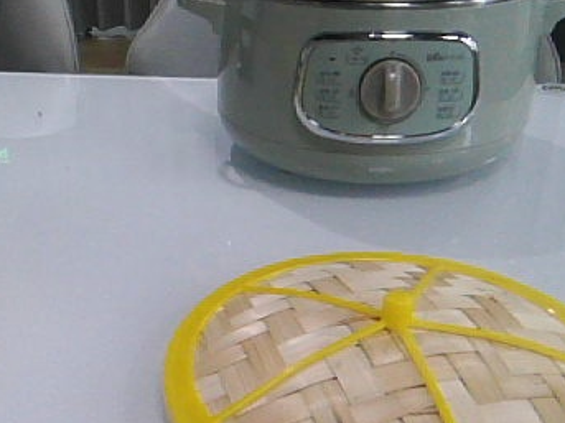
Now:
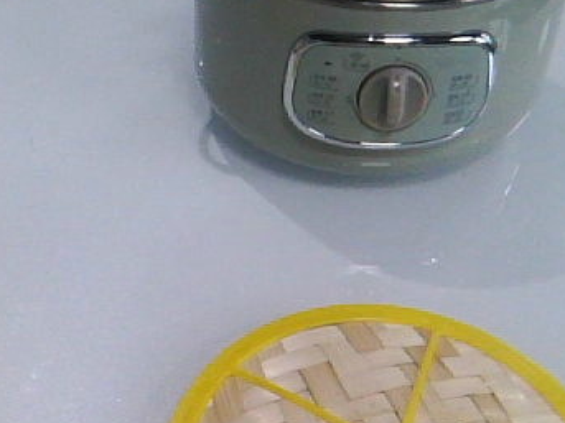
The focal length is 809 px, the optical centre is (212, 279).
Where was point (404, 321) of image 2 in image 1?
[406, 261]
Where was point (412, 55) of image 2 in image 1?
[406, 48]
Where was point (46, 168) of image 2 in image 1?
[80, 184]
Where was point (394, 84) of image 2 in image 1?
[391, 75]
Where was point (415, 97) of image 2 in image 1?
[410, 87]
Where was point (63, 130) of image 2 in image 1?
[97, 163]
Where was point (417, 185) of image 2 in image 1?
[418, 197]
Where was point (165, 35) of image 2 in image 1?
[192, 112]
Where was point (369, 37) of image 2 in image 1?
[368, 34]
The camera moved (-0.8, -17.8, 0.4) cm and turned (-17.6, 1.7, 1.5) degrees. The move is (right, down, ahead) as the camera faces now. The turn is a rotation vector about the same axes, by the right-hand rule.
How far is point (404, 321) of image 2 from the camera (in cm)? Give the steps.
In image 1: (406, 261)
Lens distortion: small
Without the rotation = (406, 261) rotated by (17.6, -1.7, -1.5) degrees = (387, -2)
Disparity in y = -2 - 321 = -323 px
Pixels from centre = -2 - 279 = -281 px
Depth = (focal length * move down - pixels from centre * move ahead) / disparity = (809 * (-17.8) - (-281) * 0.4) / (-323) = (-14400.2 - (-112.4)) / (-323) = -14287.8 / (-323) = 44.2 cm
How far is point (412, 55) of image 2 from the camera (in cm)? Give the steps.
In image 1: (406, 48)
Lens distortion: small
Without the rotation = (406, 48) rotated by (17.6, -1.7, -1.5) degrees = (398, -260)
Disparity in y = -260 - 55 = -315 px
Pixels from centre = -260 - 279 = -539 px
Depth = (focal length * move down - pixels from centre * move ahead) / disparity = (809 * (-17.8) - (-539) * 0.4) / (-315) = (-14400.2 - (-215.6)) / (-315) = -14184.6 / (-315) = 45.0 cm
